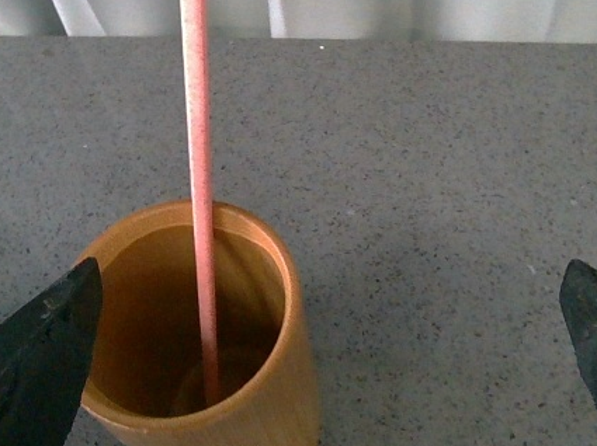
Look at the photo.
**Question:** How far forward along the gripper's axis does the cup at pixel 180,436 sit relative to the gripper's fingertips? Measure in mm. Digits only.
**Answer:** 19

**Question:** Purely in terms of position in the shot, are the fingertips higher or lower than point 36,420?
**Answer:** higher

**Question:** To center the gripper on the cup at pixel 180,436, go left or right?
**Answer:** left

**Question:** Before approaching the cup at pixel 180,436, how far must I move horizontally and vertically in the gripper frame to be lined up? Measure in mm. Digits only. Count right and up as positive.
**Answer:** -34, -79

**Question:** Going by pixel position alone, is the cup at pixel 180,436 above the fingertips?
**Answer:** no

